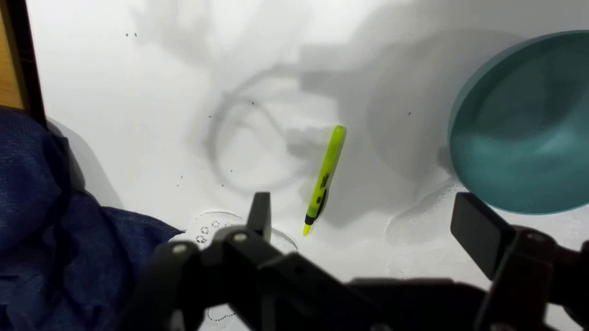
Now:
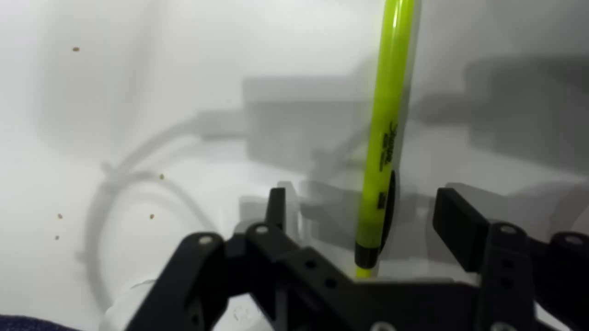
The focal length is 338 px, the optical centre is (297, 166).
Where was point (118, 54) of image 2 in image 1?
[224, 123]
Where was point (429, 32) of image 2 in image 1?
[341, 143]
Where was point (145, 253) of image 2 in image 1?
[213, 199]
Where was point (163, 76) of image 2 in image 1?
[240, 135]
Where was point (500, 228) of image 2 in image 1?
on the gripper
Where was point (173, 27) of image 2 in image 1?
[248, 119]
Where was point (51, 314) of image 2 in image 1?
[163, 216]
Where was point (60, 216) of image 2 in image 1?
[181, 176]
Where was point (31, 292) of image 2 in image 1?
[157, 205]
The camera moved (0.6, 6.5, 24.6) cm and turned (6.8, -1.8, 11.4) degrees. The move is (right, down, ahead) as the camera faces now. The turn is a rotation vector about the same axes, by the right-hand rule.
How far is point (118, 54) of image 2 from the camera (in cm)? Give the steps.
Same point in image 1: (224, 123)
Lens distortion: small
Corrected for the turn = (224, 123) rotated by (-6.8, 1.8, -11.4) degrees = (232, 177)
Shift in y = 177 - 54 = 123 px
Pixels from centre = 177 - 166 = 11 px
Depth = (focal length * move down - pixels from centre * move ahead) / shift = (338 * 6.5 - 11 * 24.6) / 123 = (2197 - 270.6) / 123 = 1926.4 / 123 = 15.7 cm
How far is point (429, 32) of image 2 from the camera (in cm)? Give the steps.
Same point in image 1: (341, 143)
Lens distortion: small
Corrected for the turn = (341, 143) rotated by (-6.8, 1.8, -11.4) degrees = (350, 174)
Shift in y = 174 - 32 = 142 px
Pixels from centre = 174 - 166 = 8 px
Depth = (focal length * move down - pixels from centre * move ahead) / shift = (338 * 6.5 - 8 * 24.6) / 142 = (2197 - 196.8) / 142 = 2000.2 / 142 = 14.1 cm
